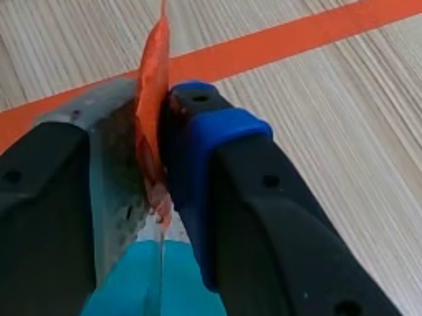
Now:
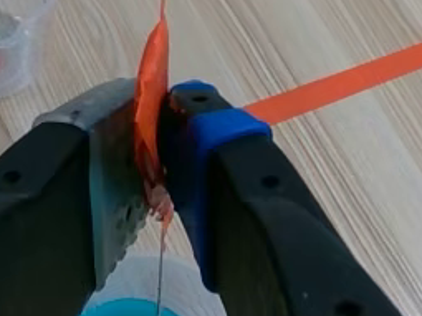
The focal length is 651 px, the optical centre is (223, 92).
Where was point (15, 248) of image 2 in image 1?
on the gripper
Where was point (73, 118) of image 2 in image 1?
on the gripper
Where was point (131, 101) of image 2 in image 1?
on the gripper
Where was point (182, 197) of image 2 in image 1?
on the gripper
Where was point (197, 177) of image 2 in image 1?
on the gripper
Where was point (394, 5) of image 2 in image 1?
out of view
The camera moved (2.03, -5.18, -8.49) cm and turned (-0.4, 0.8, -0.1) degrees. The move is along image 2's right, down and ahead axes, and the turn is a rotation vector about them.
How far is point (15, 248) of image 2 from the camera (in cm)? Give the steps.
Same point in image 1: it moves with the camera, so can't triangulate
Depth ≈ 8.1 cm
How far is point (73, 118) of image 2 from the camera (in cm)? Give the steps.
Same point in image 1: it moves with the camera, so can't triangulate
Depth ≈ 10.6 cm
